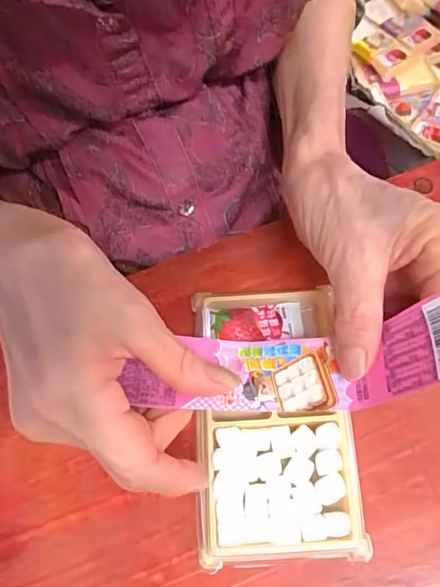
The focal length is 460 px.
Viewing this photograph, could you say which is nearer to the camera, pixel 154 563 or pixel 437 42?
pixel 154 563

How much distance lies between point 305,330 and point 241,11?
7.12 inches

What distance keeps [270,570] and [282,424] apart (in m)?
0.067

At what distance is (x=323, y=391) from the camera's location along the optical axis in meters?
0.207

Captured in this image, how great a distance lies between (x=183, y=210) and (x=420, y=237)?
0.156 m

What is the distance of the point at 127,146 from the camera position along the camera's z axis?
0.954 feet

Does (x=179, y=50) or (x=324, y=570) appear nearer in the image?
(x=324, y=570)

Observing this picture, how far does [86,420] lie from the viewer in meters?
0.158

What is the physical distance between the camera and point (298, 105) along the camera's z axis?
26.5cm

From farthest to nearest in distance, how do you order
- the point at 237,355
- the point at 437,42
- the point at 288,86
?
the point at 437,42 → the point at 288,86 → the point at 237,355

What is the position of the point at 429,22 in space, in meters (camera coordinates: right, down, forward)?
(0.345, -0.446, 0.762)

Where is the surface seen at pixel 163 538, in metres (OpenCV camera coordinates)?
(-0.027, 0.118, 0.218)

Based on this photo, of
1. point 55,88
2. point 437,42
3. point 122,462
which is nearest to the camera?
point 122,462

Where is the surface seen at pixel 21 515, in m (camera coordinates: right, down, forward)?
(-0.098, 0.110, 0.227)

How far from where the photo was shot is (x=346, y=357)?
20.6cm

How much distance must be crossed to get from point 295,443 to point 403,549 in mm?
70

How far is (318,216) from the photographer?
0.210 m

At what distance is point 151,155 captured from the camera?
0.293 m

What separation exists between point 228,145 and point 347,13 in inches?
4.63

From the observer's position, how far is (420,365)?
18.2 centimetres

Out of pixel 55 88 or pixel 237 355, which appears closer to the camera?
pixel 237 355

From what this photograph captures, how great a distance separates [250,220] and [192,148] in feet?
0.198

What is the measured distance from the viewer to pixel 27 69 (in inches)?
9.17
